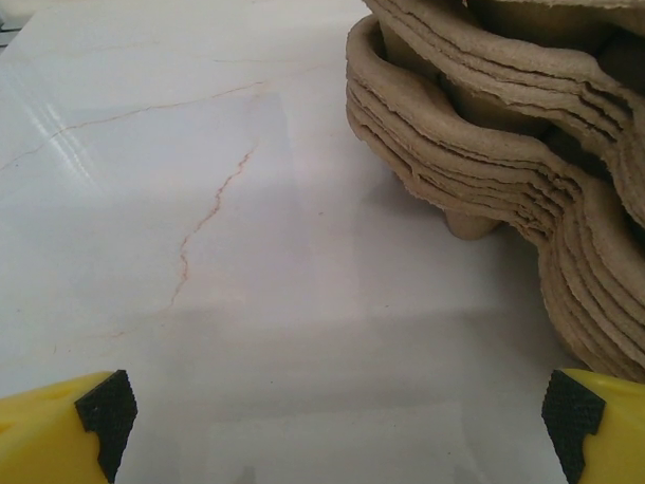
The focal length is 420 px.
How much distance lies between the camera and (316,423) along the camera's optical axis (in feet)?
0.469

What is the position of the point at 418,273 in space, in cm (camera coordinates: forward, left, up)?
(17.5, -4.0, -1.3)

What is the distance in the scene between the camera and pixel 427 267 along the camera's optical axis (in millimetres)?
176

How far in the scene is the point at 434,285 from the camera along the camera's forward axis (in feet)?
0.560

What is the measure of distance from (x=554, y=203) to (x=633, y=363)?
0.046m

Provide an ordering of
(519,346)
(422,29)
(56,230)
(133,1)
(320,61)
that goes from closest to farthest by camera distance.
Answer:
(422,29), (519,346), (56,230), (320,61), (133,1)

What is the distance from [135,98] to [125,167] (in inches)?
2.65

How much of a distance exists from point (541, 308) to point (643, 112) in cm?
9.7

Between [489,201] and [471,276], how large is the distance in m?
0.049

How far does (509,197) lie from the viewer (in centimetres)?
12.7

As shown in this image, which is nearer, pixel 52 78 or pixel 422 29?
pixel 422 29

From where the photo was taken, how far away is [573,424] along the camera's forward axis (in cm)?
8.3

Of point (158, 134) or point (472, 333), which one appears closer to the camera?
point (472, 333)

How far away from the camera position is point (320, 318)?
0.166m

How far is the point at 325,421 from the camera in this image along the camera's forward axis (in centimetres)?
14.3

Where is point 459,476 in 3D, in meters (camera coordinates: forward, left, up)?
(0.130, -0.043, -0.074)

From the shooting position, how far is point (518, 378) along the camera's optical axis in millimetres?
146

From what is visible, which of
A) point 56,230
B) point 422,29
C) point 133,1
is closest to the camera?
point 422,29

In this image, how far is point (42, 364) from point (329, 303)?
11.5 cm

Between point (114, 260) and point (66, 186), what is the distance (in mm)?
67

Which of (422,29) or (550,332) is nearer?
(422,29)

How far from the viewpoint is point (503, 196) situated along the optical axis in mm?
127

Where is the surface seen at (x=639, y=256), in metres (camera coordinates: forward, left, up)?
(0.087, -0.068, -0.003)
